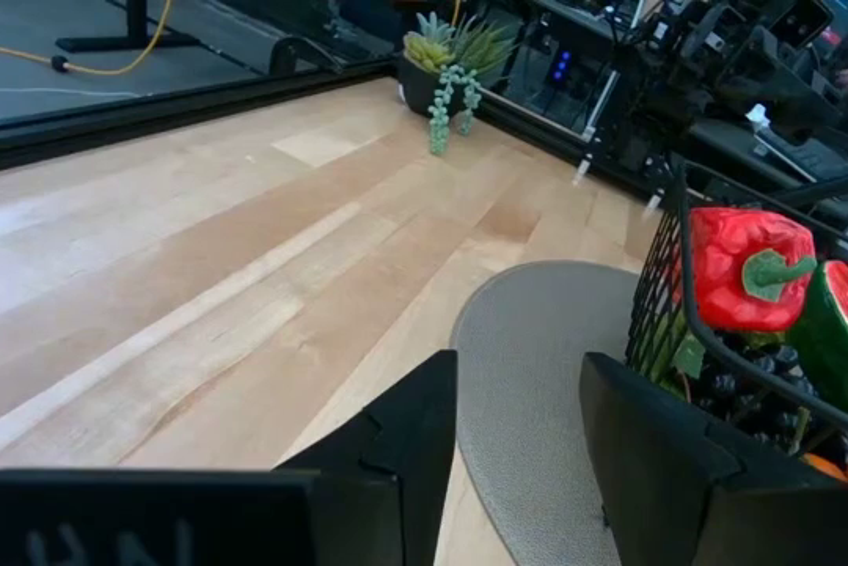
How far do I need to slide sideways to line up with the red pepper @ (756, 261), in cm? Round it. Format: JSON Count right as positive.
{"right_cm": 14}

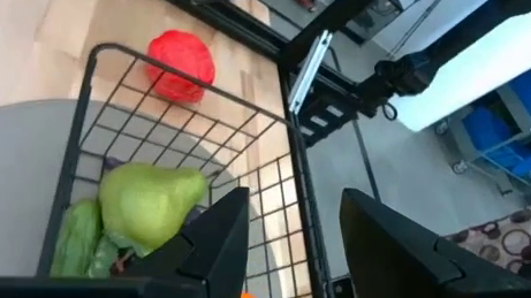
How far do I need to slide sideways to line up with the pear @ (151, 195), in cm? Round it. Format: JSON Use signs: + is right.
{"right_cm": -10}

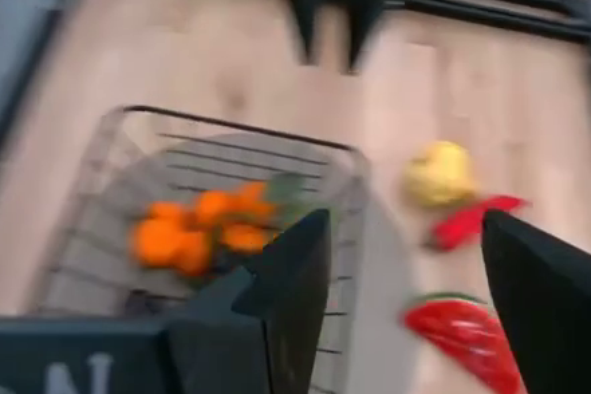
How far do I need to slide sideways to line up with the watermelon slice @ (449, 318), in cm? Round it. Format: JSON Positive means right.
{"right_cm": 9}

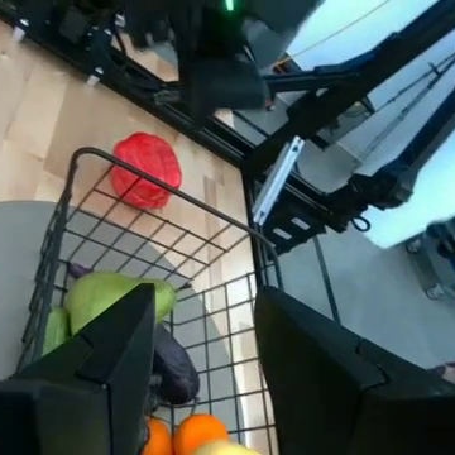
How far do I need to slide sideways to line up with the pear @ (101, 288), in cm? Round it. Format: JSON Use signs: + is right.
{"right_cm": -6}

